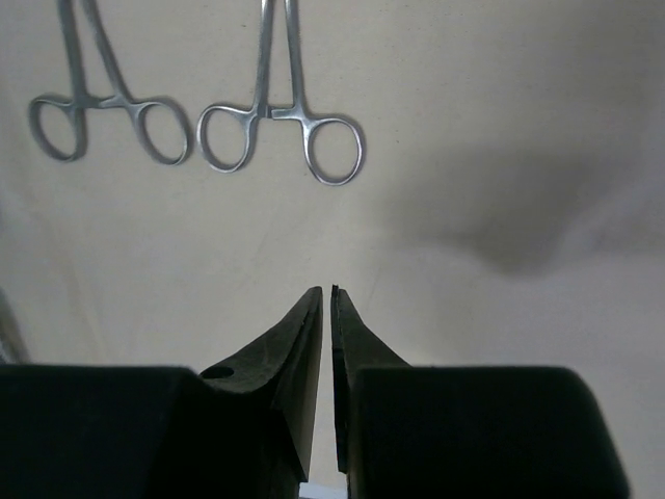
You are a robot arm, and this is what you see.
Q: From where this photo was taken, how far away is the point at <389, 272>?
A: Maybe 19.1 centimetres.
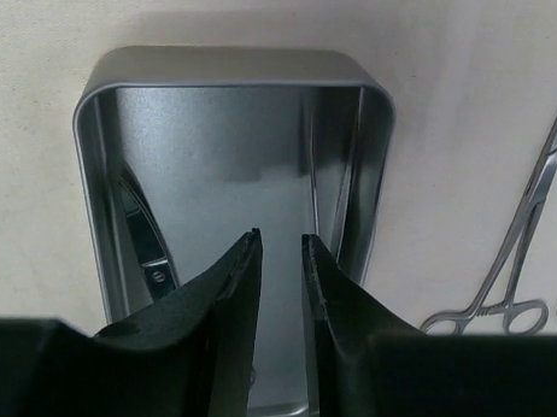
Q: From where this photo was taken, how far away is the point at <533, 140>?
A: Maybe 18.2 centimetres.
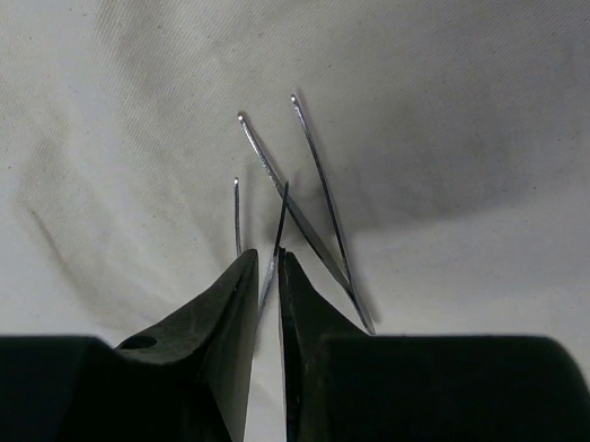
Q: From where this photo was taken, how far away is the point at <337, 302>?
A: Maybe 17.5 centimetres.
